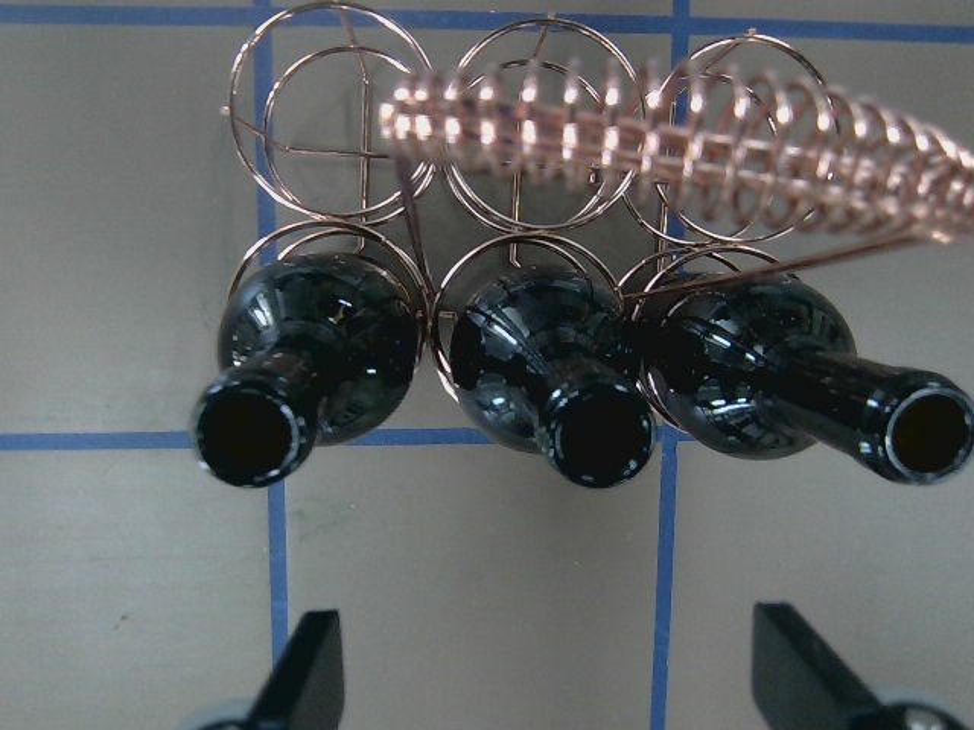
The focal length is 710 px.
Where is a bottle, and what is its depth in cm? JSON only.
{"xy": [306, 384], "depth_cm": 17.4}
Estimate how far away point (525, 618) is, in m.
0.441
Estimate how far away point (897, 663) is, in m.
0.461
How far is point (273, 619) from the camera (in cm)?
43.2
